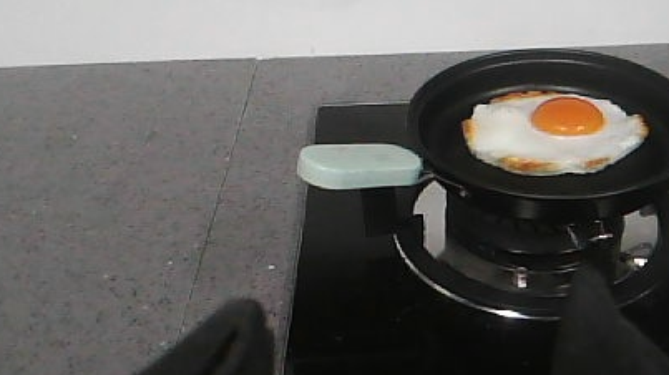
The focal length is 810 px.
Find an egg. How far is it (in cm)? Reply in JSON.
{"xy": [525, 131], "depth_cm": 47.5}
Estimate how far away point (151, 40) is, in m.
0.729
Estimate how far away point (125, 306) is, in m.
0.473
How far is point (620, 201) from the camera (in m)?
0.403
